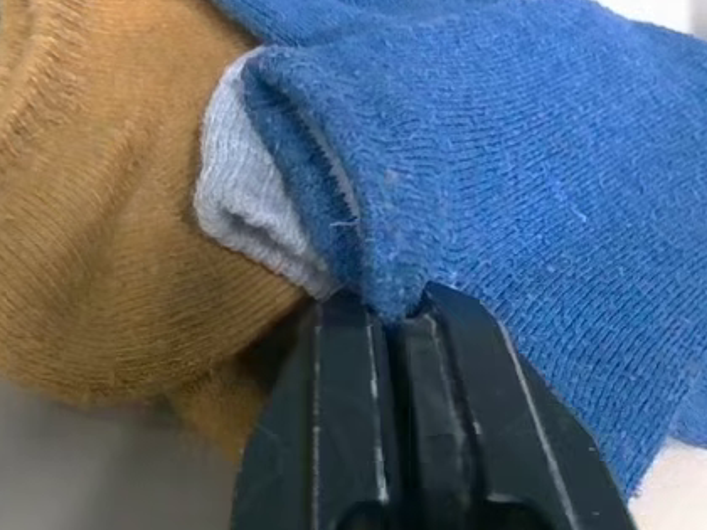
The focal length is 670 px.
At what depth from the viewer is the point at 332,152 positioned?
9.5cm

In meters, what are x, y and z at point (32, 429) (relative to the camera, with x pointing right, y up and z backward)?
(-0.046, -0.023, -0.092)

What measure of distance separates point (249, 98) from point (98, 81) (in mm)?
28

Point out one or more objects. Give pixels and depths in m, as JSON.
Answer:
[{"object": "mustard-yellow sock", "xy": [69, 196], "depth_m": 0.097}, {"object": "light grey sock", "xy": [243, 187], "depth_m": 0.098}]

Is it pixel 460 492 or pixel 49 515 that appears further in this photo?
pixel 49 515

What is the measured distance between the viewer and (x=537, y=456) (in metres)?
0.062

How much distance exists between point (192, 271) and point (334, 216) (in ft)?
0.076

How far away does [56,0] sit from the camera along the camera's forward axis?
11.3cm

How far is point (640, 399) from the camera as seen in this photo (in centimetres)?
10.8

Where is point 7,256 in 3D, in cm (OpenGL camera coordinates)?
(-4.9, 0.1, -9.1)

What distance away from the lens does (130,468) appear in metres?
0.095

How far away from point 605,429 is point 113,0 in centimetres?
11.4

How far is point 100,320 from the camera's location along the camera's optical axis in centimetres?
9.5

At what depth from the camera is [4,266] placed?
9.0 centimetres

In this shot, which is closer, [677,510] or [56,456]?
[56,456]

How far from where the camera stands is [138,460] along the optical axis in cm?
9.6

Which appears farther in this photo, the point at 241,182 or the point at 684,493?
the point at 684,493
